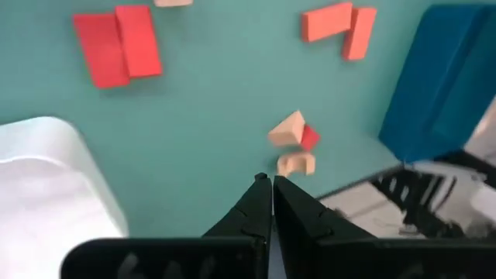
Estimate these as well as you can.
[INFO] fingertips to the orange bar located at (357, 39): 28 cm
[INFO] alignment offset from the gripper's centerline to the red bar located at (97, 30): 14 cm left and 7 cm up
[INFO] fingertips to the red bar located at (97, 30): 20 cm
